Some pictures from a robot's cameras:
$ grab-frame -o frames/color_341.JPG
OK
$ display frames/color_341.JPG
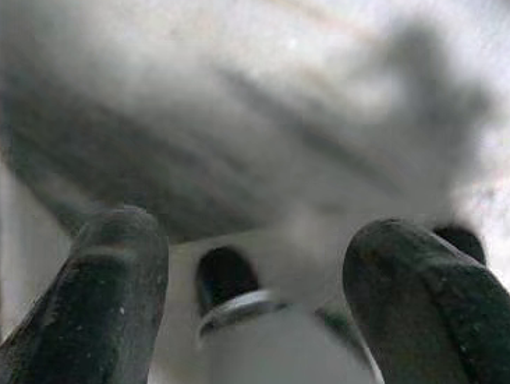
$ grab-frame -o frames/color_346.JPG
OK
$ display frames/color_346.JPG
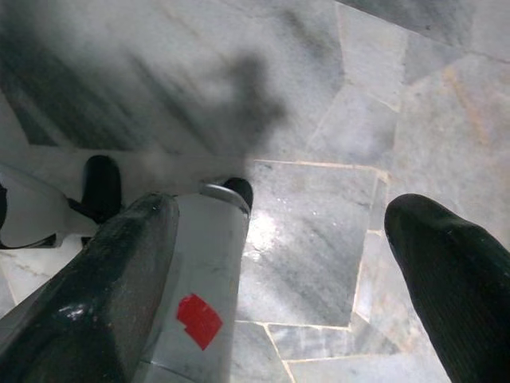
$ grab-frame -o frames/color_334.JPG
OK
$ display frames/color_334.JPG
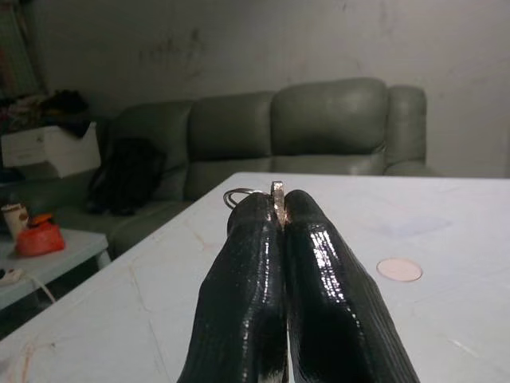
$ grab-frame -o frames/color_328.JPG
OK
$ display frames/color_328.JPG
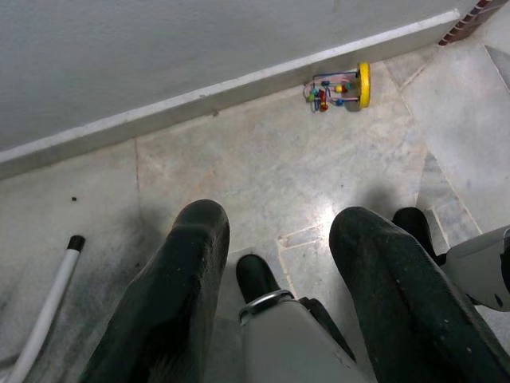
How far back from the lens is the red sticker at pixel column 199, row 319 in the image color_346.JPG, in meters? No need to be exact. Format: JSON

{"value_m": 0.12}

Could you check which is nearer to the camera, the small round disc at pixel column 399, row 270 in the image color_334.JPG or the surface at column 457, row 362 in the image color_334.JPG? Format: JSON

{"value": "surface at column 457, row 362 in the image color_334.JPG"}

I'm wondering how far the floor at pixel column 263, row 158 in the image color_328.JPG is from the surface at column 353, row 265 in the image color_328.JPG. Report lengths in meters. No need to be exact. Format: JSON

{"value_m": 0.58}

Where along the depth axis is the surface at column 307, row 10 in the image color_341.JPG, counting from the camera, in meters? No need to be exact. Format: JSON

{"value_m": 0.65}

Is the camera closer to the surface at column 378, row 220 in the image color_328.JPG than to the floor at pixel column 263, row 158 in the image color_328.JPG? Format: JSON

{"value": true}

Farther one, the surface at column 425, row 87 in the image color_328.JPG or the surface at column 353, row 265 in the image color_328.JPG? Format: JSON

{"value": "surface at column 425, row 87 in the image color_328.JPG"}

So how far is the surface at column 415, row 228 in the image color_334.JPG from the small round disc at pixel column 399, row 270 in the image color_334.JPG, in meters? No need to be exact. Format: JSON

{"value_m": 0.13}

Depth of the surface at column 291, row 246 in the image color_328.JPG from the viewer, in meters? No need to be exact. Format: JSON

{"value_m": 0.64}

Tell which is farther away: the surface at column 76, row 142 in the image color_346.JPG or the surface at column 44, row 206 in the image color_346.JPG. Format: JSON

{"value": "surface at column 76, row 142 in the image color_346.JPG"}

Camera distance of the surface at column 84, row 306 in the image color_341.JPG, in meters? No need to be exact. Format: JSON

{"value_m": 0.06}

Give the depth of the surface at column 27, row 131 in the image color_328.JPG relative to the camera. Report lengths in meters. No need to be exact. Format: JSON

{"value_m": 0.54}

